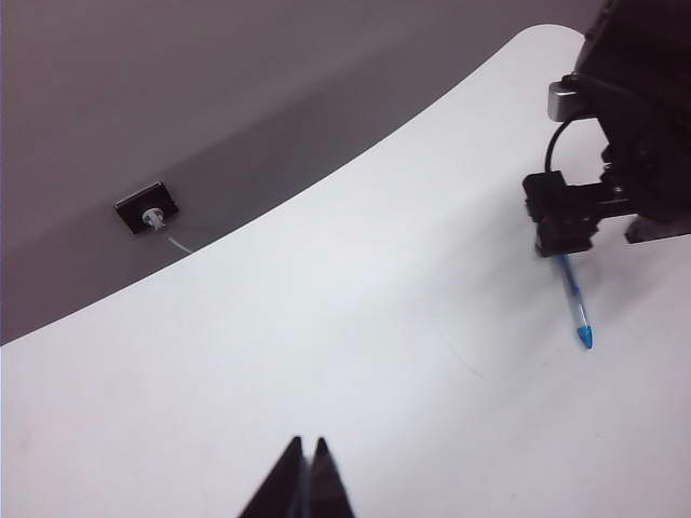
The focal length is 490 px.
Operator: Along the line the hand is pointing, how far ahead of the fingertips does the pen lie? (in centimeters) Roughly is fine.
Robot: 26
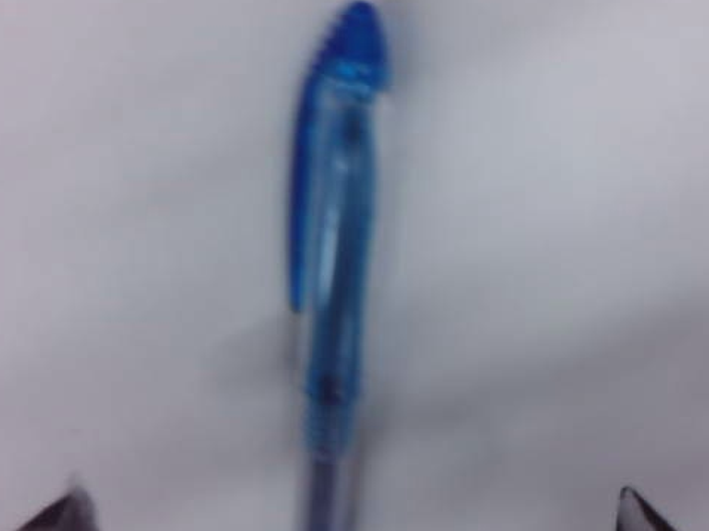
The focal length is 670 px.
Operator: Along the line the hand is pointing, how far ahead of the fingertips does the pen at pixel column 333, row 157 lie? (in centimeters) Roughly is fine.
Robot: 4
